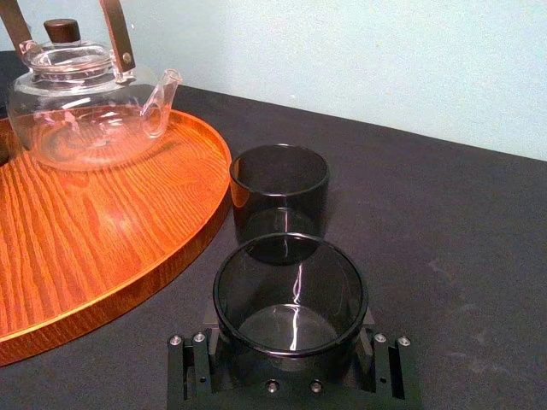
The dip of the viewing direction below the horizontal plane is 37°.
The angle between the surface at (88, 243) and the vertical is 90°.
